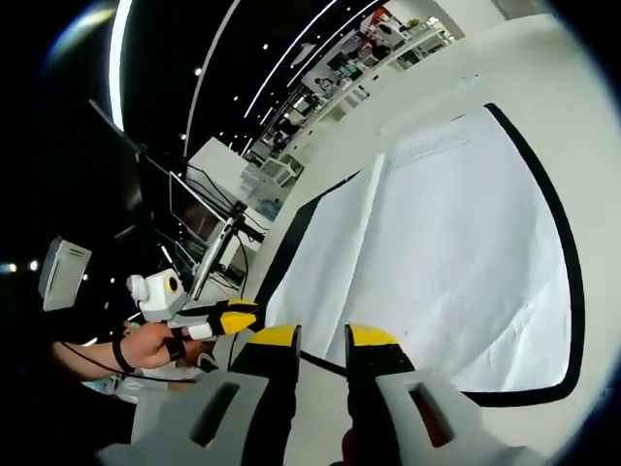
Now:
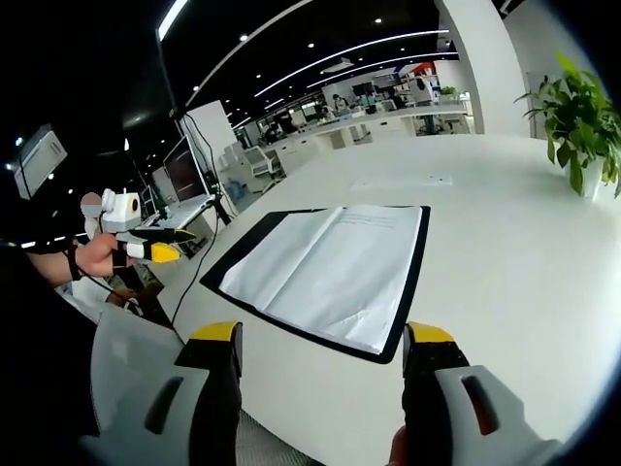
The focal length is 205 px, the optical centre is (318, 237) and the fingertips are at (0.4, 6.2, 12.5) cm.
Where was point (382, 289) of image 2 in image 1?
[531, 250]
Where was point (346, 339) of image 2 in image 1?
[507, 390]
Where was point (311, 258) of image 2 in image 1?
[375, 238]
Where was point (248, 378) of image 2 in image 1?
out of view
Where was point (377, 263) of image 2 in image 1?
[490, 199]
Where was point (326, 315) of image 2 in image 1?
[448, 344]
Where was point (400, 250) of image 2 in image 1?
[507, 165]
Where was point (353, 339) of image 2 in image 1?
[521, 385]
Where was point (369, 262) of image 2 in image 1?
[475, 204]
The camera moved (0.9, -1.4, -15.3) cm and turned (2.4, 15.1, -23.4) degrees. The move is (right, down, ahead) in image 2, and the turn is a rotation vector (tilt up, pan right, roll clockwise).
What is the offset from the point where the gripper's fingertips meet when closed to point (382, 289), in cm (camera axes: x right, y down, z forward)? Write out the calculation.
Same point in image 1: (531, 250)
Lens distortion: too large to triangulate
Depth ≈ 25.3 cm
Right of the camera ≈ 8.3 cm
Down from the camera ≈ 6.8 cm
Offset = (right, down, depth) - fingertips = (8.3, 6.8, 25.3) - (0.4, 6.2, 12.5) = (7.9, 0.6, 12.8) cm
Between the fingers? no
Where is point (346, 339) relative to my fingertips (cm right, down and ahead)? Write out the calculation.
Same point in image 1: (507, 390)
Lens distortion: too large to triangulate
Depth ≈ 21.2 cm
Right of the camera ≈ 3.2 cm
Down from the camera ≈ 11.6 cm
Offset = (right, down, depth) - fingertips = (3.2, 11.6, 21.2) - (0.4, 6.2, 12.5) = (2.8, 5.4, 8.7) cm
Between the fingers? no
